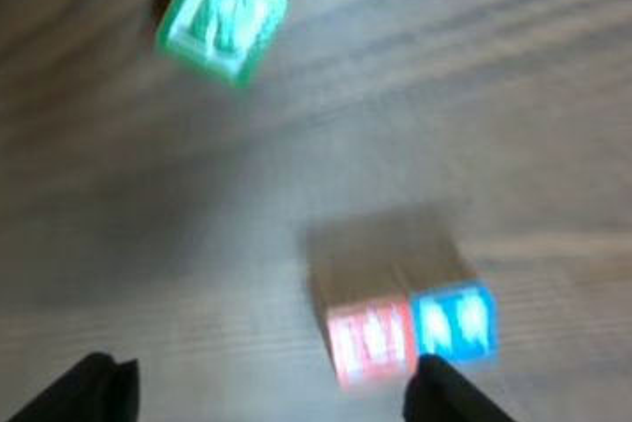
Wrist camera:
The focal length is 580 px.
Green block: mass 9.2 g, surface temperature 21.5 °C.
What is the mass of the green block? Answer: 9.2 g
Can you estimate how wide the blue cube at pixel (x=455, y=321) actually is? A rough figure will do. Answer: 29 millimetres
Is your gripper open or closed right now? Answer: My gripper is open.
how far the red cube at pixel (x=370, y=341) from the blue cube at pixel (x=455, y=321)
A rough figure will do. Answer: 31 millimetres
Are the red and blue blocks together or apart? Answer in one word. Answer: Together
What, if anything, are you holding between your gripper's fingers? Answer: I'm not holding anything between my fingers.
